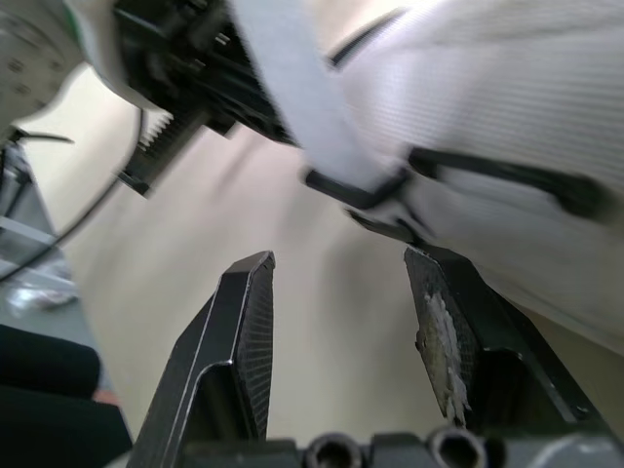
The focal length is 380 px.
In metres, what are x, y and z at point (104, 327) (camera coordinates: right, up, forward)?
(-0.106, -0.045, 0.190)

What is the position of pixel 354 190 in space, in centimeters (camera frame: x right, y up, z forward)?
(0.8, 1.0, 8.3)

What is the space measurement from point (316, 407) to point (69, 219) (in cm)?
22.1

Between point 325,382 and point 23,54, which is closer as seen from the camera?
point 325,382

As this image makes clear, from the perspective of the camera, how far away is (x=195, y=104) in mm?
143

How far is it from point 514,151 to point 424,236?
32 mm

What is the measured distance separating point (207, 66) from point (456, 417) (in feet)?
0.403

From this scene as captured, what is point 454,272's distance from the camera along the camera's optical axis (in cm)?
7.8

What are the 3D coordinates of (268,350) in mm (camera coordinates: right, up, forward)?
(-11, -26, 87)

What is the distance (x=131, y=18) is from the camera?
115mm

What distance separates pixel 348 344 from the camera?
0.115 meters

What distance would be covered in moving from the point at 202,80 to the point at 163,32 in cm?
1.9

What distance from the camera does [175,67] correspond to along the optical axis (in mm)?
130

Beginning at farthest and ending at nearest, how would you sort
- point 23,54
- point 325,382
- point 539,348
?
point 23,54 > point 325,382 > point 539,348

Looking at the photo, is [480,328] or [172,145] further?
[172,145]

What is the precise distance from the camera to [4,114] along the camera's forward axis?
6.87 inches

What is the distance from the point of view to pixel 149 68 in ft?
0.440

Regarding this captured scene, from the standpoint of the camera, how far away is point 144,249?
20.1 centimetres

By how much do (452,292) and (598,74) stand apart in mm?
44

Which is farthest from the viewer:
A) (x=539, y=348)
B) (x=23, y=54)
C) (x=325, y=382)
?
(x=23, y=54)

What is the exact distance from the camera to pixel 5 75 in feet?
0.529

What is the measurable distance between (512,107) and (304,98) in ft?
0.124

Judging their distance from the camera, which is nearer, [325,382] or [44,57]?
[325,382]
